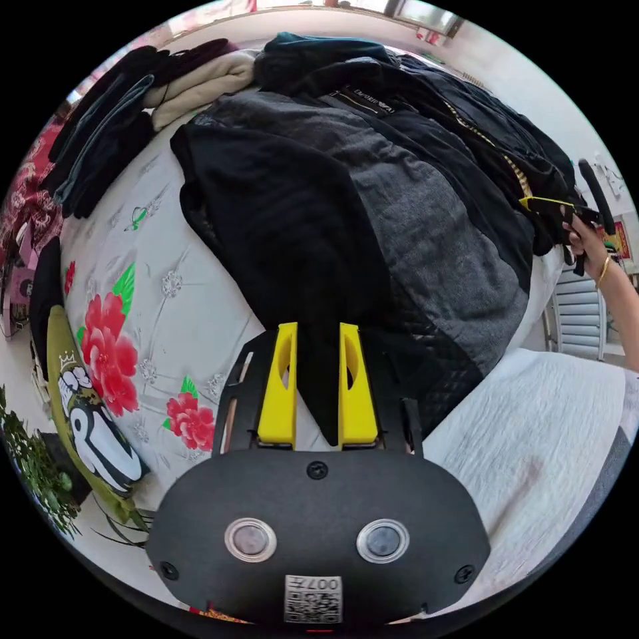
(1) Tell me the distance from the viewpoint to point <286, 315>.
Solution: 17.5 centimetres.
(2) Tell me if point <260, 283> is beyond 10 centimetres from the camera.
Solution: Yes.
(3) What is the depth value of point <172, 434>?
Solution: 17.6 centimetres.
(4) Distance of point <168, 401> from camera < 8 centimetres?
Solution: No.
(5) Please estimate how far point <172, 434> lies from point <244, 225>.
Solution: 28.6 centimetres.
